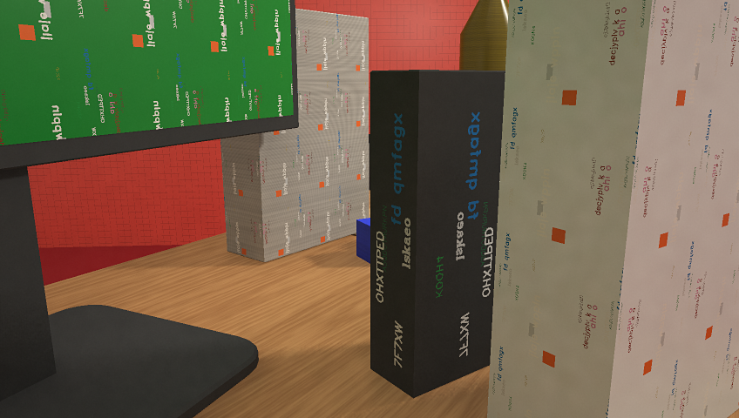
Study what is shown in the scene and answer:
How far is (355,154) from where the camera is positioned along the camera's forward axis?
608mm

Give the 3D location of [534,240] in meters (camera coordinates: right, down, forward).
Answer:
(0.067, 0.013, 0.227)

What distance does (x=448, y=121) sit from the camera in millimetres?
283

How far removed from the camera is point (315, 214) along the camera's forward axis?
0.572 metres

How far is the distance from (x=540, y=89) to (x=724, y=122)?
0.254ft

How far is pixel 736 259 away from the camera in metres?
0.257

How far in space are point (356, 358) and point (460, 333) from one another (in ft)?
0.235

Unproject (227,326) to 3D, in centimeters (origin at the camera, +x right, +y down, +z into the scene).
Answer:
(-10.1, 8.3, 39.7)

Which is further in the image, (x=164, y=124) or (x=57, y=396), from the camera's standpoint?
(x=164, y=124)

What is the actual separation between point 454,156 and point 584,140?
0.308ft

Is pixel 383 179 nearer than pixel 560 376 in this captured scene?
No

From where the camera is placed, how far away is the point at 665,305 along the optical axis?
0.728ft

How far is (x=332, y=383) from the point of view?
322 millimetres

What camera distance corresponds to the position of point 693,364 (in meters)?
0.249

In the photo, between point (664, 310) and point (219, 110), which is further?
point (219, 110)

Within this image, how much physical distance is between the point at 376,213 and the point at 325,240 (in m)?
0.285

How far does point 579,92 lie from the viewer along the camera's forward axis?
20.2 centimetres
